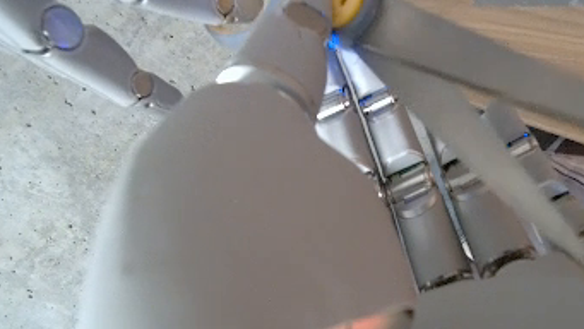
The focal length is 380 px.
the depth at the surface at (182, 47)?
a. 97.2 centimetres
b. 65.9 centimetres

b. 65.9 centimetres

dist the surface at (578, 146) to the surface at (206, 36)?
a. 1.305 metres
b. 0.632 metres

b. 0.632 metres

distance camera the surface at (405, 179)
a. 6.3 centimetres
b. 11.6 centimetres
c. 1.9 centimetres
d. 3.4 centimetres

b. 11.6 centimetres

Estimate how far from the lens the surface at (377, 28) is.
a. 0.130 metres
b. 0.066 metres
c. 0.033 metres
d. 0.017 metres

a. 0.130 metres

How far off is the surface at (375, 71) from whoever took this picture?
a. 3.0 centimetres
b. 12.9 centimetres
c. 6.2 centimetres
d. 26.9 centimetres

b. 12.9 centimetres

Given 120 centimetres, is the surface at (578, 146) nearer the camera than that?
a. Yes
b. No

a. Yes

